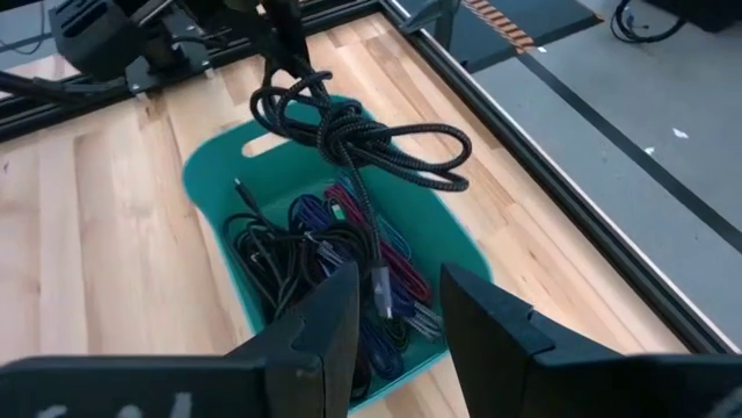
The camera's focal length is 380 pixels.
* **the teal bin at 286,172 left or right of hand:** left
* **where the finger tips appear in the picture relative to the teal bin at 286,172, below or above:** below
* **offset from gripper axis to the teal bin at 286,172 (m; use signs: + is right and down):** [-0.11, 0.06]
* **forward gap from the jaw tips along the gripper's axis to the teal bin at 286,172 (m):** 0.33
